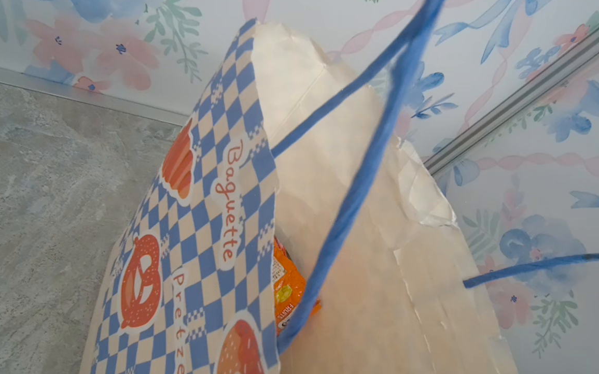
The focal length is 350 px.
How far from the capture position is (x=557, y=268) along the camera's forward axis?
2.338 ft

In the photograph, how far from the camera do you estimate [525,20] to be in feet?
2.070

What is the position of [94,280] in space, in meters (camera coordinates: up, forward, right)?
(-0.087, 0.329, -0.204)

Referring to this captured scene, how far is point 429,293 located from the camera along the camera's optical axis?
0.719ft

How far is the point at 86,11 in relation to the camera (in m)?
0.396

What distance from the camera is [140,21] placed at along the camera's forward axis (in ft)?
1.394

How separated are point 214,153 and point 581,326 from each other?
2.647 feet

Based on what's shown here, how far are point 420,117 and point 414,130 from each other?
37 mm

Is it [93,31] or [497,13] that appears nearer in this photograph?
[93,31]

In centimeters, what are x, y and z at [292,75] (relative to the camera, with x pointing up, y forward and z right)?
(6.6, 23.0, -0.6)

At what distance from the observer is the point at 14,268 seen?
0.967ft

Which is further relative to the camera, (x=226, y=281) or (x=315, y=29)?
(x=315, y=29)

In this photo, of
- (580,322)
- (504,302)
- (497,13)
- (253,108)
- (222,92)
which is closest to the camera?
(253,108)

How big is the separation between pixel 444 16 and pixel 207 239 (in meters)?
0.566

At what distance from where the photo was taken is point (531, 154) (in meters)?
0.776

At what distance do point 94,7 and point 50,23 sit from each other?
0.053 metres

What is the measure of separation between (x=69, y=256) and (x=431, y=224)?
0.331 metres

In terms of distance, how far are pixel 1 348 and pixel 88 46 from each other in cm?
32.7

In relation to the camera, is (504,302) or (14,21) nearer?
(14,21)

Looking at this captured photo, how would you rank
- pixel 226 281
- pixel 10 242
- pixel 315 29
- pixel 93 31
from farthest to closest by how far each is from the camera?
pixel 315 29, pixel 93 31, pixel 10 242, pixel 226 281

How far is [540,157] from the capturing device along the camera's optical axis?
0.761m

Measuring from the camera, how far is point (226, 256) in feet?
0.437

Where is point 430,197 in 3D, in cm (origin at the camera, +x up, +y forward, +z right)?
(-0.8, 24.5, 8.9)
